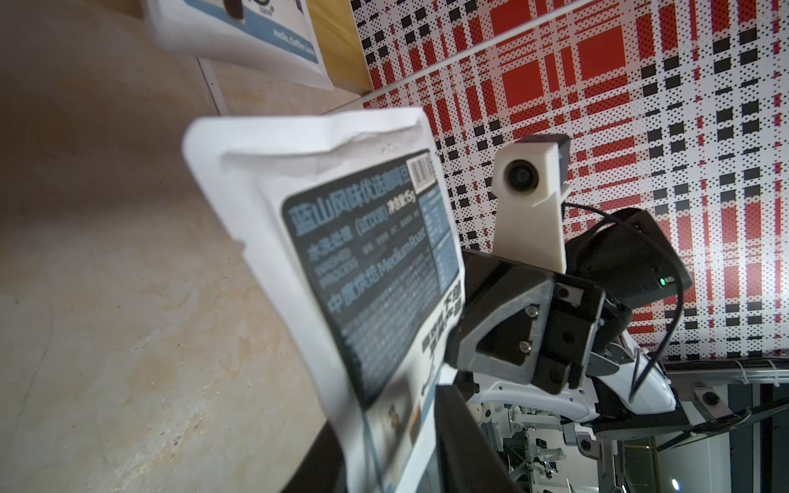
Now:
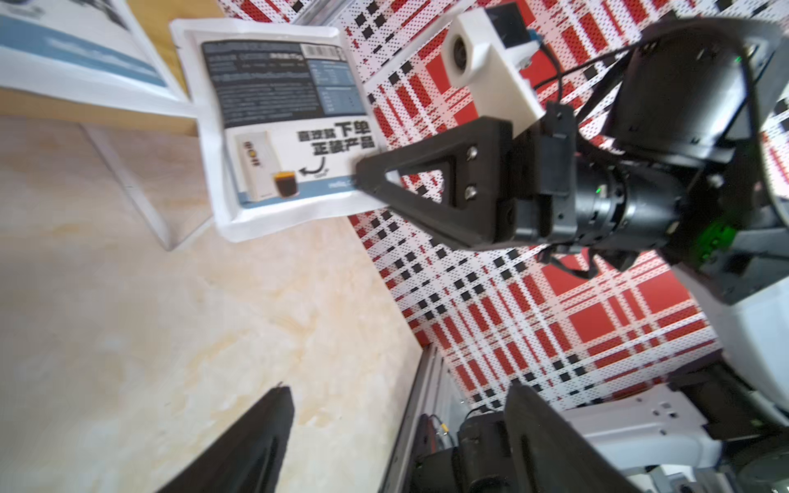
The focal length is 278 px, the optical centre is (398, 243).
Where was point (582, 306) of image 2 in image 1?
hidden
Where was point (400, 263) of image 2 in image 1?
hidden
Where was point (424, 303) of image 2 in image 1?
hidden
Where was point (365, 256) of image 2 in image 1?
hidden
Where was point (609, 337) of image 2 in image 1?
hidden
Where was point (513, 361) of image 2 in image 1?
hidden
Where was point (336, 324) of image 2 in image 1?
hidden
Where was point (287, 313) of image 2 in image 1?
hidden
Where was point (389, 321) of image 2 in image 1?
hidden
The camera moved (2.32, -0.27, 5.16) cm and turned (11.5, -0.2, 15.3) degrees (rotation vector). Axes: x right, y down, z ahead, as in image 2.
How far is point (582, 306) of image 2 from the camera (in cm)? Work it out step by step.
In image 1: hidden, so can't triangulate
Depth by eye ~ 58.5 cm
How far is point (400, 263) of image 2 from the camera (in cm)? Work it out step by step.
In image 1: hidden, so can't triangulate
Depth by eye ~ 66.7 cm
